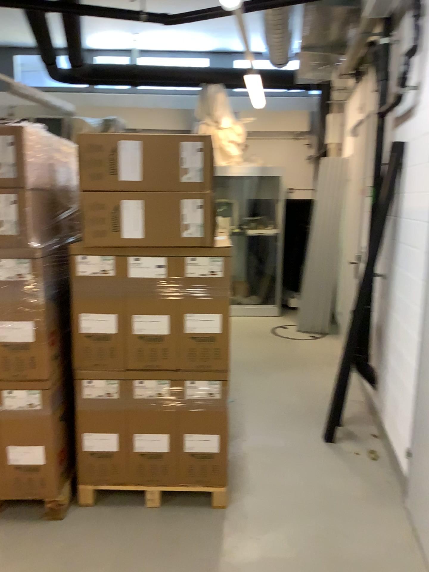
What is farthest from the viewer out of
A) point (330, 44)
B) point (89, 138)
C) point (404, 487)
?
point (330, 44)

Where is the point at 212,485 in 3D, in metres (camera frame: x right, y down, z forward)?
(-0.01, 1.07, 2.48)

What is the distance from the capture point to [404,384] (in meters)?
2.67

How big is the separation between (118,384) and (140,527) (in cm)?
70

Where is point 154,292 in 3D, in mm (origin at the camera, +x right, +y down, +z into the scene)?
(-285, 62, 2281)

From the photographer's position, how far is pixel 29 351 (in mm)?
2201

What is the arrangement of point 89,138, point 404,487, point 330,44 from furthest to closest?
point 330,44 > point 404,487 > point 89,138

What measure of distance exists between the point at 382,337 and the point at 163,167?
204 cm

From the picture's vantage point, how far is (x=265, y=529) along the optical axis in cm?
232

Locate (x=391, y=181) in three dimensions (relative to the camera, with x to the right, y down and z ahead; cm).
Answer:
(119, -66, 320)

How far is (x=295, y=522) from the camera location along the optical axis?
2371mm

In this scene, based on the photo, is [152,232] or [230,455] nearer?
[152,232]

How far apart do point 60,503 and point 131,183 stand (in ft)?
5.40

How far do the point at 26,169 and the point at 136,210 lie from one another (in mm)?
514

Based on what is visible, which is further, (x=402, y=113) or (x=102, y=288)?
(x=402, y=113)

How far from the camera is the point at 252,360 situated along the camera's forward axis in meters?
4.68

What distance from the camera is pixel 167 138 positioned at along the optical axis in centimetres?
216

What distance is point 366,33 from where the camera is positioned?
3.23 meters

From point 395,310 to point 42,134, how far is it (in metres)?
2.23

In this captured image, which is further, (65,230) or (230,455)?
(230,455)

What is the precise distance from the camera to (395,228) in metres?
3.17

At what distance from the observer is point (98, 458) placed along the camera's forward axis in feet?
8.04

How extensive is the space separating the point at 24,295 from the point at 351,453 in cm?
218
